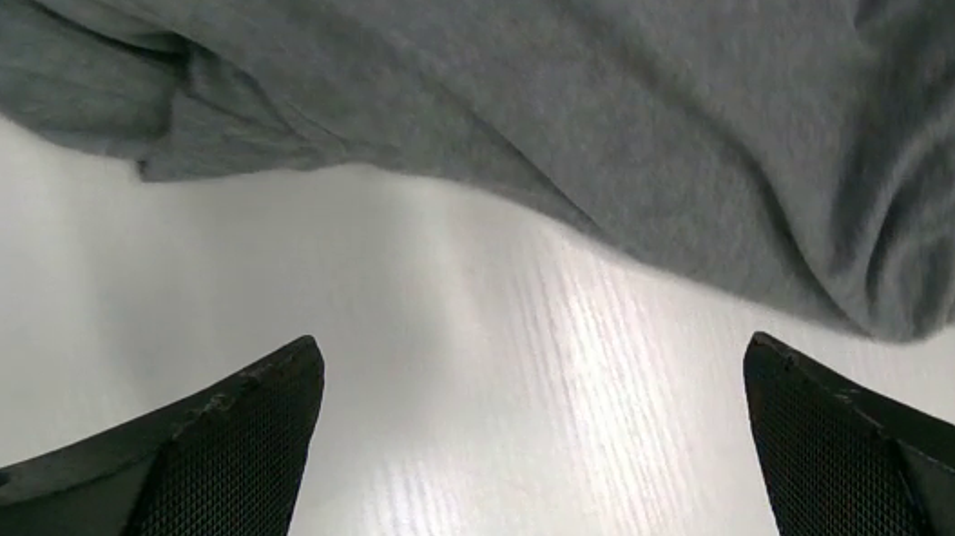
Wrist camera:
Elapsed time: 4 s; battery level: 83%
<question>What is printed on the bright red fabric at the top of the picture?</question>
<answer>The fabric at the top is dark grey rather than red, and no print is visible on it.</answer>
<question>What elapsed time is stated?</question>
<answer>4 seconds</answer>
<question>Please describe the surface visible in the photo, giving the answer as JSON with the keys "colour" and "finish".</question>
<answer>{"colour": "white or pale grey", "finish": "smooth and slightly glossy"}</answer>
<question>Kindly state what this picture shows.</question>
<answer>The picture shows a creased piece of dark grey fabric lying on a pale, smooth surface, with two black, textured gripper fingers at the lower corners.</answer>
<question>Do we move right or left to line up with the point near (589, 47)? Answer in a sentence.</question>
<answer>Aligning the TCP with the point near (589, 47) requires a shift to the right.</answer>
